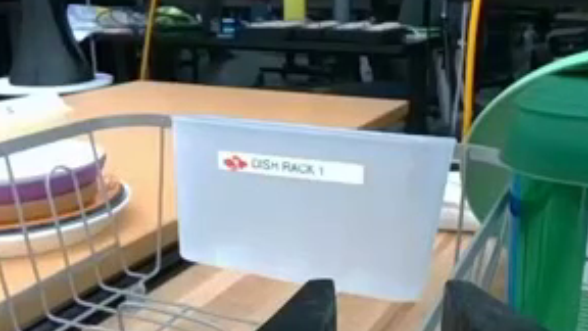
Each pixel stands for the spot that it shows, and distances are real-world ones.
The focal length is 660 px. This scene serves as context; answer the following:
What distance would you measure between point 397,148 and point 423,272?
91mm

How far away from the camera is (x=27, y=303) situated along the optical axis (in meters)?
0.527

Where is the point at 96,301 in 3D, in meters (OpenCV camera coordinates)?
(-0.169, 0.117, 0.568)

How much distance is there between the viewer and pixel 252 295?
56.3 cm

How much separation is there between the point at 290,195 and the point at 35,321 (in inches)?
9.18

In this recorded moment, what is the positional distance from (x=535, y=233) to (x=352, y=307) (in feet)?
0.817

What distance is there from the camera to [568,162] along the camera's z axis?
283 mm

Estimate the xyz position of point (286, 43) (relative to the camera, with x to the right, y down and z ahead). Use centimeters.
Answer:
(-2.5, -46.8, 259.6)

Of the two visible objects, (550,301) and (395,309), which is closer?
(550,301)

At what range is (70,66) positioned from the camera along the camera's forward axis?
234.8 centimetres

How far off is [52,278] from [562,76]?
426mm

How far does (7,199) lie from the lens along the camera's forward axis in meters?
0.620

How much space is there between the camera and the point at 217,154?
20.10 inches

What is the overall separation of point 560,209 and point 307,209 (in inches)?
8.54

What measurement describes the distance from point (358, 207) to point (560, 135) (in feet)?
0.645

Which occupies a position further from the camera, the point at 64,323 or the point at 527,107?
the point at 64,323

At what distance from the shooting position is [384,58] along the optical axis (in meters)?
2.481

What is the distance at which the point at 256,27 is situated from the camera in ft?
8.875

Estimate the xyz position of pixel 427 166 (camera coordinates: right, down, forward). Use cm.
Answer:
(8.7, 0.1, 42.9)

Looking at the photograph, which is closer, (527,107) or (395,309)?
(527,107)

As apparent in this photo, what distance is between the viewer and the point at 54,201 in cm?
63.8
